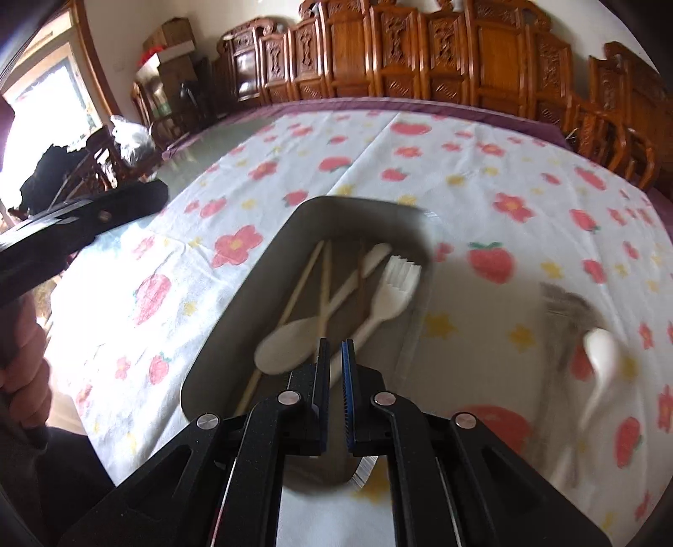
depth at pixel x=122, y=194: 87 mm.
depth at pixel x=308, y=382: 90 mm.
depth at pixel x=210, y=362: 156 mm.
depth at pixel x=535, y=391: 137 mm.
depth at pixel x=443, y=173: 309 mm.
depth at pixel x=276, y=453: 56 mm.
